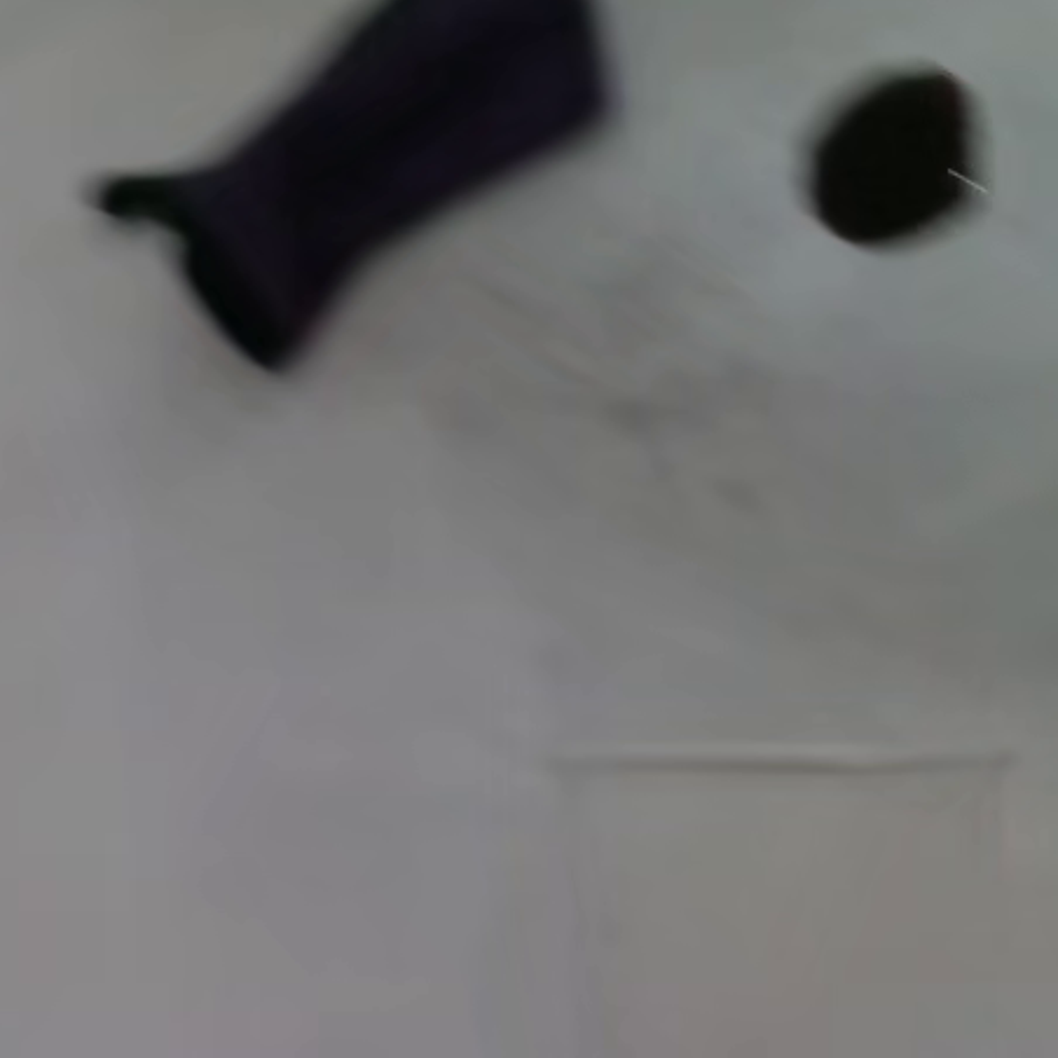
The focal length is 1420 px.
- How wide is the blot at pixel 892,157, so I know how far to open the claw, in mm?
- roughly 32 millimeters
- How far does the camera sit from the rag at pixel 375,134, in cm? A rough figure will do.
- roughly 33 centimeters
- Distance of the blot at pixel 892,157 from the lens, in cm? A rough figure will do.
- roughly 28 centimeters
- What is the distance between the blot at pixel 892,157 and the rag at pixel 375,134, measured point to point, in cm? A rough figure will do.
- roughly 12 centimeters
